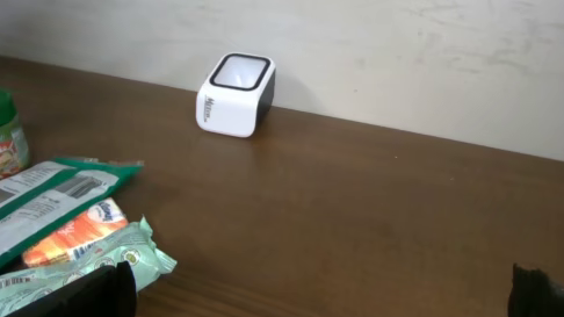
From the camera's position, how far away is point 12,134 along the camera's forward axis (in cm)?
41.7

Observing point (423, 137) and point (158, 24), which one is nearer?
point (423, 137)

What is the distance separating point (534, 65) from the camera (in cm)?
50.8

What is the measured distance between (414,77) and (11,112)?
52.0 centimetres

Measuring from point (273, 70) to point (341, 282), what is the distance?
358mm

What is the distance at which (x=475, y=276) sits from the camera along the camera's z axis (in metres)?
0.335

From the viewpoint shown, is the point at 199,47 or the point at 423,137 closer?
the point at 423,137

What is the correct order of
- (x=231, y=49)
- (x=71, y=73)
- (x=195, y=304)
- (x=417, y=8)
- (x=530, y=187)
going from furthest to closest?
1. (x=71, y=73)
2. (x=231, y=49)
3. (x=417, y=8)
4. (x=530, y=187)
5. (x=195, y=304)

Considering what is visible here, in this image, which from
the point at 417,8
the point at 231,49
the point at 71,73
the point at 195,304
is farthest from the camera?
the point at 71,73

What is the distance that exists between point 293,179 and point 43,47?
619 mm

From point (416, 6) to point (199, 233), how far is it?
0.428 metres

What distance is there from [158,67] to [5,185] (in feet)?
1.238

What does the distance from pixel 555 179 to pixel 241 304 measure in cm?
47.2

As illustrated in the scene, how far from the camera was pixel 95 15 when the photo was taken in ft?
2.296

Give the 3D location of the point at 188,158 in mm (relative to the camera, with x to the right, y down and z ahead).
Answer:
(-119, 0, 495)

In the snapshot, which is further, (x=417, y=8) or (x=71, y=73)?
(x=71, y=73)

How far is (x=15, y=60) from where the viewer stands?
0.786 m

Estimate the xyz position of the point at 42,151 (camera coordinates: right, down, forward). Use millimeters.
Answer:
(-296, -9, 489)

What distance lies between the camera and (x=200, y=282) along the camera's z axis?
0.318 meters

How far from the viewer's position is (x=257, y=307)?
11.78 inches

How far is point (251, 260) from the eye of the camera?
343 mm

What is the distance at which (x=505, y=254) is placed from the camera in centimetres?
36.4

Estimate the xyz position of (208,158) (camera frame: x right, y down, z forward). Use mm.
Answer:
(-94, 0, 497)
